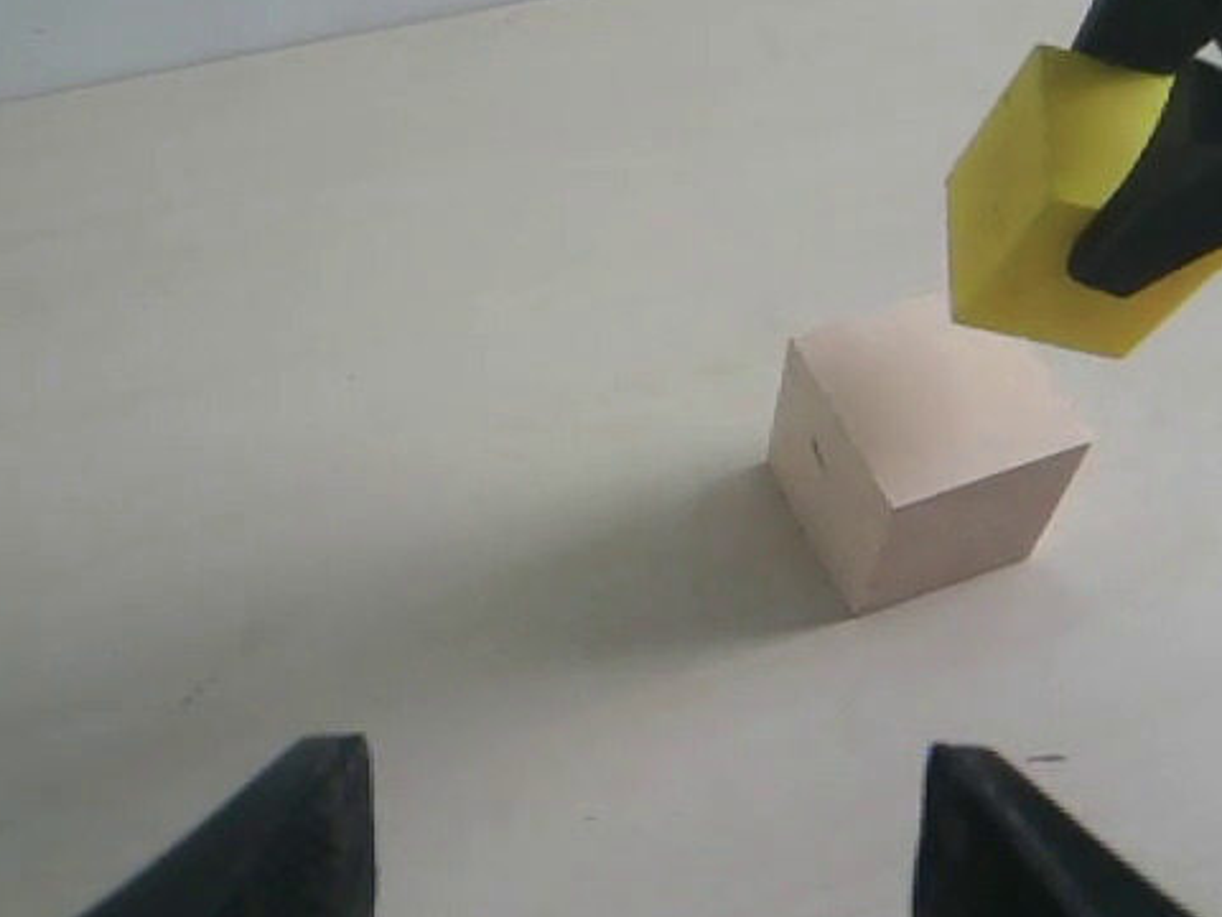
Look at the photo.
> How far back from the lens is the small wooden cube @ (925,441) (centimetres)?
42.6 cm.
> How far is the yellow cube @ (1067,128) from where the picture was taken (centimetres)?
32.7 cm.
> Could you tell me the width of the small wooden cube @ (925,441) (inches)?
4.3 in.
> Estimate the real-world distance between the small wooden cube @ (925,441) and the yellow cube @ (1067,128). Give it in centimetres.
12.5 cm.
